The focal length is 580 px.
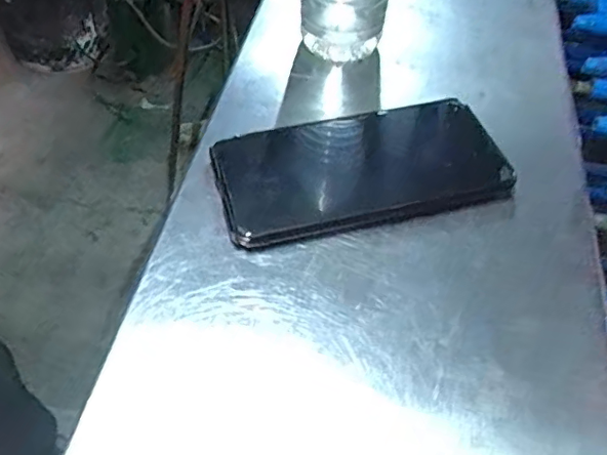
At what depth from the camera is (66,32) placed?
5.280ft

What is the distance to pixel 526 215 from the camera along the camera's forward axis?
32.5cm

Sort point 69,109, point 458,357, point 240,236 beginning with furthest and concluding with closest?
point 69,109
point 240,236
point 458,357

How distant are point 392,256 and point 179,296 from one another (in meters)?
0.111

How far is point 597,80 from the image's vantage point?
461mm

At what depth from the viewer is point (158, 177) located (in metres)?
1.370

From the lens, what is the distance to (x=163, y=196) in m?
1.320

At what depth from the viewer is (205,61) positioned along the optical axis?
5.252ft

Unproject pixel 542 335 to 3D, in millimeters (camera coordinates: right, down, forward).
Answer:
(116, 52, 279)

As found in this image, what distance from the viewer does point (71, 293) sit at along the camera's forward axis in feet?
3.927

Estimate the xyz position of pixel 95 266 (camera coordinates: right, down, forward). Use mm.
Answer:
(-445, 85, 1234)

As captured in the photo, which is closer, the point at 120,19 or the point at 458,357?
the point at 458,357

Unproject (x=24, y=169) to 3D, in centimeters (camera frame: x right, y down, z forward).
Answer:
(-71.3, -14.8, 147.0)

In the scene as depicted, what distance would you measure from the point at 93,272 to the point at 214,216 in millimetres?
993

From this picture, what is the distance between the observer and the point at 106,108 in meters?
1.609

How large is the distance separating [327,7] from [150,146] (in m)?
1.224

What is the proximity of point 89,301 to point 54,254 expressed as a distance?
0.166 meters

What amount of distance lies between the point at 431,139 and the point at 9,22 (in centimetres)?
168.3

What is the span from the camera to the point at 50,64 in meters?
1.640

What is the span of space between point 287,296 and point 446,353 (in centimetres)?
8.0

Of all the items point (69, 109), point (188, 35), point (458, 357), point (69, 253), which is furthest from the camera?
point (69, 109)

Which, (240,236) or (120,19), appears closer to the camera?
(240,236)
